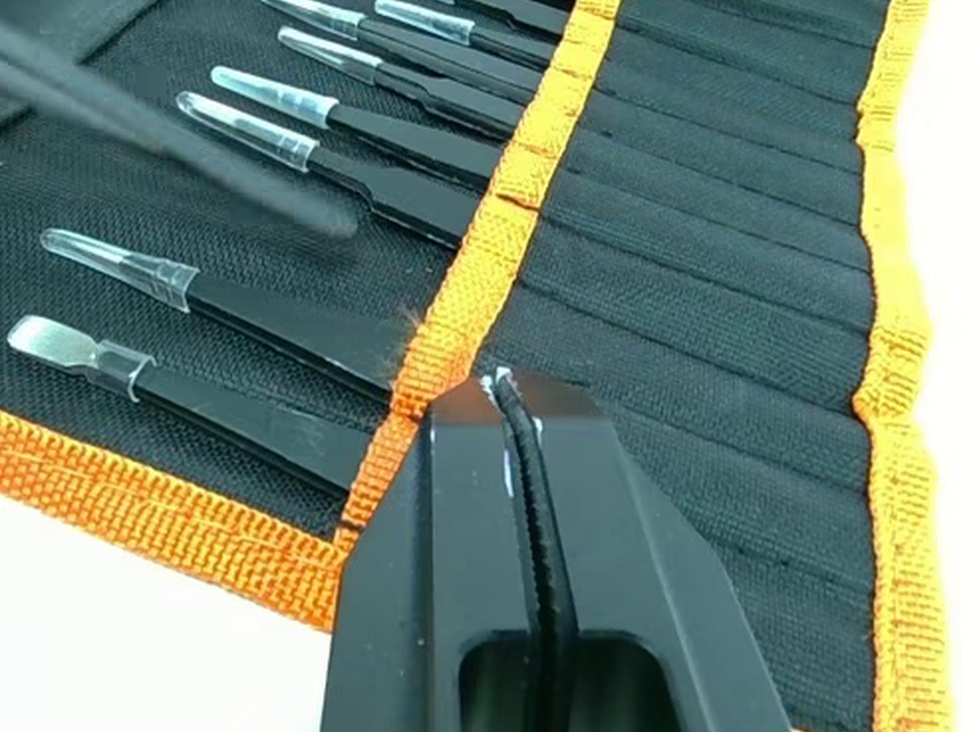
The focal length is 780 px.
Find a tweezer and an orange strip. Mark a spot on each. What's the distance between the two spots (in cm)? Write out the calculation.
Tweezer: pixel (312, 449), depth ≈ 10.2 cm
Orange strip: pixel (475, 286), depth ≈ 12.1 cm
Offset in the image plane ≈ 3.2 cm
Depth offset = 12.1 - 10.2 = 1.9 cm
Distance = sqrt(offset in the image plane^2 + depth offset^2) = sqrt(3.2^2 + 1.9^2) = 3.7 cm
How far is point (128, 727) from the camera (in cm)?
8.4
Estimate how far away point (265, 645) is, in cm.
9.0
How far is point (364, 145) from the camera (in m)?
0.142
